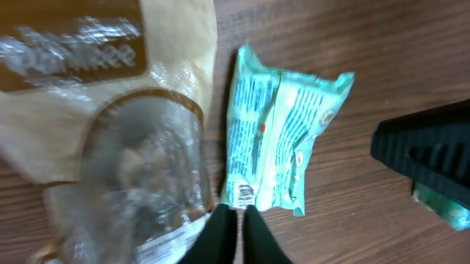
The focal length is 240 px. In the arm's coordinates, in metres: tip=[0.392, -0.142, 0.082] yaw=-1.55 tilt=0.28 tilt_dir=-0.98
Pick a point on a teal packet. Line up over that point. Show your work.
Teal packet: pixel (284, 103)
Where the gripper would land: (206, 141)
Error right in the picture ≈ 0.044 m
Error up in the picture ≈ 0.034 m
Picture right, in the arm's axes = (cos(yaw), sin(yaw)) = (cos(-1.55), sin(-1.55)) = (0.021, -1.000)
Picture up, in the arm's axes = (-sin(yaw), cos(yaw)) = (1.000, 0.021)
Move = error right × picture right + error up × picture up = 0.044 × (0.021, -1.000) + 0.034 × (1.000, 0.021) = (0.035, -0.043) m
Goal = tip + move = (0.392, -0.142) + (0.035, -0.043) = (0.427, -0.185) m
Distance to move = √(0.035² + (-0.043)²) = 0.055 m
Already lined up (within 0.02 m)? 0.055 ≥ 0.02, so no
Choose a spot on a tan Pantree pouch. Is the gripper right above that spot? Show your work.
Tan Pantree pouch: pixel (106, 59)
Where the gripper would land: (206, 141)
Error right in the picture ≈ -0.055 m
Error up in the picture ≈ 0.059 m
Picture right, in the arm's axes = (cos(yaw), sin(yaw)) = (cos(-1.55), sin(-1.55)) = (0.021, -1.000)
Picture up, in the arm's axes = (-sin(yaw), cos(yaw)) = (1.000, 0.021)
Move = error right × picture right + error up × picture up = -0.055 × (0.021, -1.000) + 0.059 × (1.000, 0.021) = (0.058, 0.056) m
Goal = tip + move = (0.392, -0.142) + (0.058, 0.056) = (0.450, -0.086) m
Distance to move = √(0.058² + 0.056²) = 0.081 m
Lined up (within 0.02 m)? 0.081 ≥ 0.02, so no
